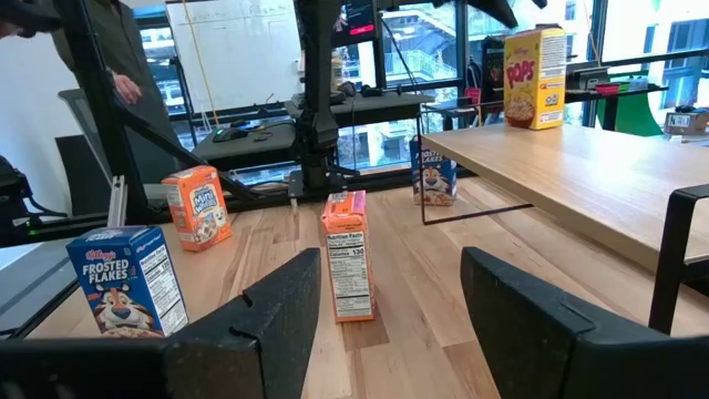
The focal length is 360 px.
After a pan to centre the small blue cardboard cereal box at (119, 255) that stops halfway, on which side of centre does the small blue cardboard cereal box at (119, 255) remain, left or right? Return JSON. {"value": "left"}
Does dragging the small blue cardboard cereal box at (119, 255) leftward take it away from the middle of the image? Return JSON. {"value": "yes"}
